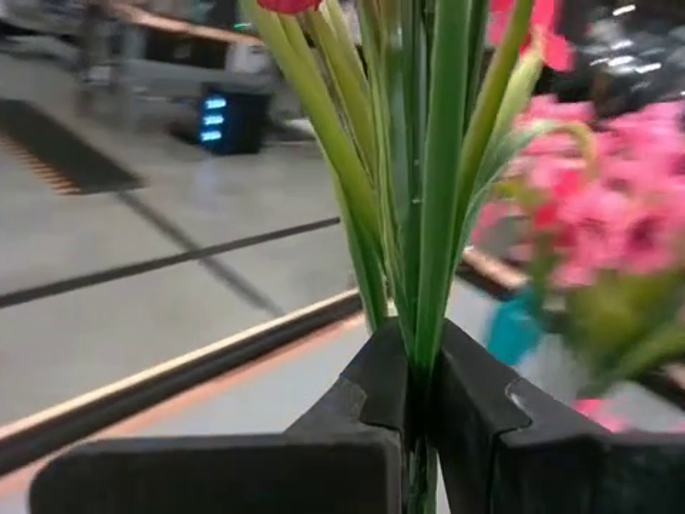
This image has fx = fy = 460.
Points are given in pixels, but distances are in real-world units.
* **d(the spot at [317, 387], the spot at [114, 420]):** 7.9 inches.
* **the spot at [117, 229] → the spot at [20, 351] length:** 36.8 inches.
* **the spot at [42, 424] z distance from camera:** 15.5 inches.
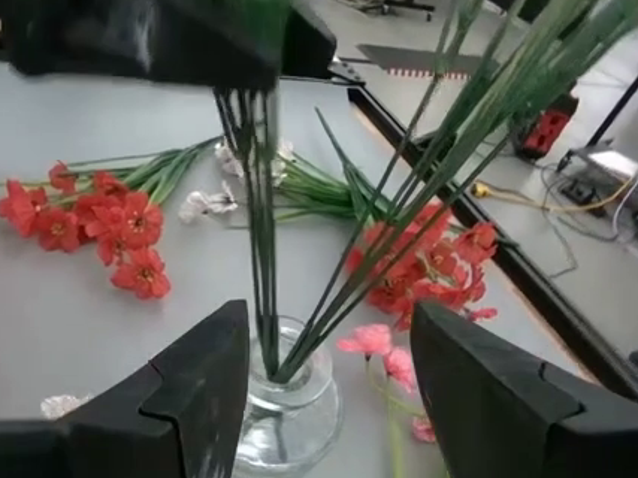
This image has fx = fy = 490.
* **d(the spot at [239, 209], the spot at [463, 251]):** 7.5 inches.
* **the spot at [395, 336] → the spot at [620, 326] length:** 89.5 inches.
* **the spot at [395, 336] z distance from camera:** 14.5 inches.
